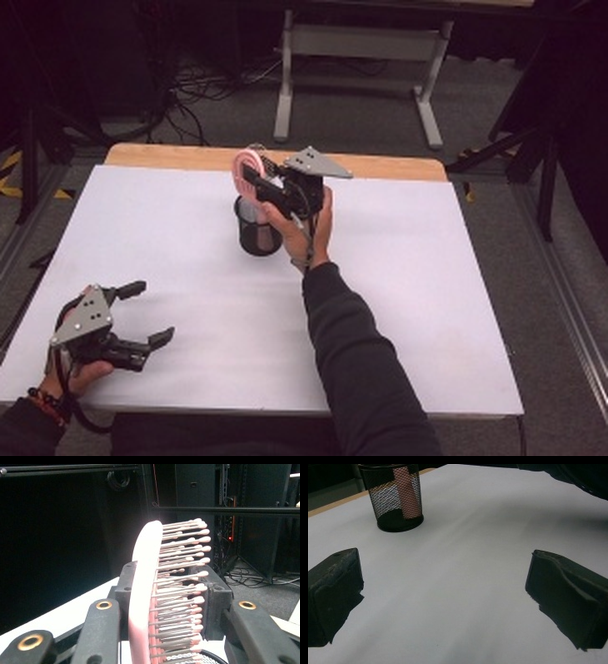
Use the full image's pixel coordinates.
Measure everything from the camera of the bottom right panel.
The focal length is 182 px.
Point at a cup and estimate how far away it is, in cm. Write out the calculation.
Position in the image: (395, 501)
Edge pixels: (370, 498), (420, 494)
Span in the image = sqrt((420 - 370)^2 + (498 - 494)^2) = 50 px
True span: about 7.8 cm
Depth = focal length * true span / span in the image = 182 * 7.8 / 50 = 28.4 cm
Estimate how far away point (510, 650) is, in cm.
13.9
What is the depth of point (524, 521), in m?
0.299
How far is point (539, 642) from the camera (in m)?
0.142
